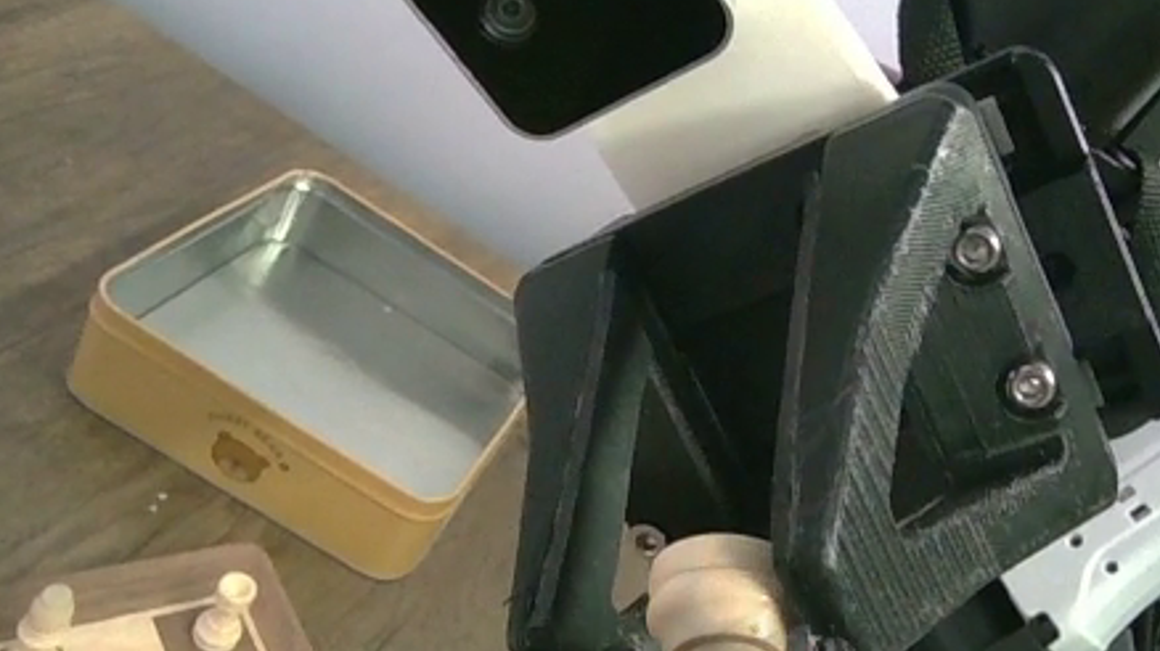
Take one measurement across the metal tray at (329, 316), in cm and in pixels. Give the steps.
Actual span ≈ 19.2 cm
Edge pixels: (198, 231), (502, 425)
Span in the image = √((502 − 198)² + (425 − 231)²) = 361 px
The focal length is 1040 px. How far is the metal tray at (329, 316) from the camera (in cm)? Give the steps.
Depth = focal length × actual span / span in the image = 1040 × 19.2 / 361 = 55.3 cm
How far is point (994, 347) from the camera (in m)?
0.147
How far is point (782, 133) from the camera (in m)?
0.169
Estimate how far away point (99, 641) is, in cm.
36.3
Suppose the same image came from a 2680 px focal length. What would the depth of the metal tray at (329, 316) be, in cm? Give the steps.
Depth = focal length × actual span / span in the image = 2680 × 19.2 / 361 = 142.5 cm
